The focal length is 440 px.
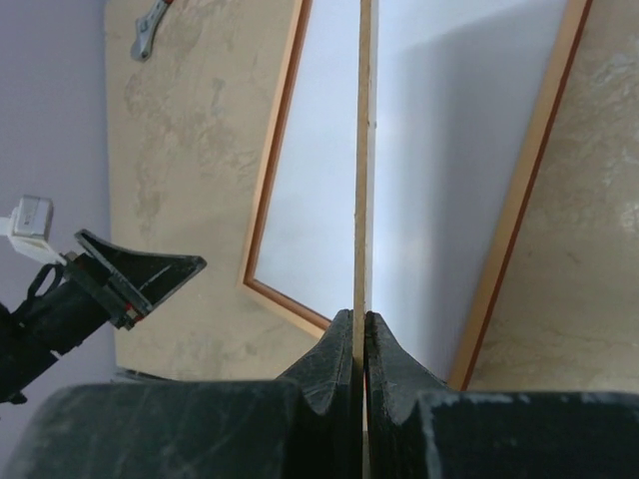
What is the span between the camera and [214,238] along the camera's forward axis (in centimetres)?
66.7

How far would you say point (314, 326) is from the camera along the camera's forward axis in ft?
1.726

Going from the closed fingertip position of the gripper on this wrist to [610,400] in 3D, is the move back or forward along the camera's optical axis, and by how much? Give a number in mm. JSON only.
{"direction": "back", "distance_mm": 117}

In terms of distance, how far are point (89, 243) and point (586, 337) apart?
1.477ft

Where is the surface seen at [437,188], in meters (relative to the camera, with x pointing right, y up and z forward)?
(0.118, 0.051, 0.423)

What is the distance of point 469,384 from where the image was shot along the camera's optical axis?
1.324 ft

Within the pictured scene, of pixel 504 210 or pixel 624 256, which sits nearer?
pixel 624 256

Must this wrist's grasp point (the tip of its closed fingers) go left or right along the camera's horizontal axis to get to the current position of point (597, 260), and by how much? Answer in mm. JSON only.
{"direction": "right", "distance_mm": 212}

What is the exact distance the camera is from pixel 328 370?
3.51 inches

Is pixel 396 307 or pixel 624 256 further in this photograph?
pixel 396 307

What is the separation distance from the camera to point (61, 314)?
42.8 cm

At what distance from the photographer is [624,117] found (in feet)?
1.034

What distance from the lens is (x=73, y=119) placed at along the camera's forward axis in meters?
0.861

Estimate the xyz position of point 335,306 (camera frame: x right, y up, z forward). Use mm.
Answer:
(21, -79, 511)

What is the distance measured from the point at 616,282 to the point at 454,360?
0.530 feet

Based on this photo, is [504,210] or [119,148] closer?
[504,210]

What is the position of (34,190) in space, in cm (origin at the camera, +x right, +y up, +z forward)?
(-49.3, 8.6, 81.0)

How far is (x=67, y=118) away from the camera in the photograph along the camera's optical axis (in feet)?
2.799

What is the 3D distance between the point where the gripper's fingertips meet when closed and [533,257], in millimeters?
277

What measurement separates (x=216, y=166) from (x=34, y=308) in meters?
0.312

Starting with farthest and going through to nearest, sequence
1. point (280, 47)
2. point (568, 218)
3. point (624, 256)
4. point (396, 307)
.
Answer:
point (280, 47), point (396, 307), point (568, 218), point (624, 256)

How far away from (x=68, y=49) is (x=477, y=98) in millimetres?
802

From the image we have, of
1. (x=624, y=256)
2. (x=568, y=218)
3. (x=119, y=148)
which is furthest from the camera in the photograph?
(x=119, y=148)

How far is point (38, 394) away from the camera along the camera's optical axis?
795mm

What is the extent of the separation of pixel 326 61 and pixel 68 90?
1.923ft

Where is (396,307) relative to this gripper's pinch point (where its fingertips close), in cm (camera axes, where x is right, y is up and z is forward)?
(6.9, -4.5, 30.9)

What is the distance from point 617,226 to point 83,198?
87.4 cm
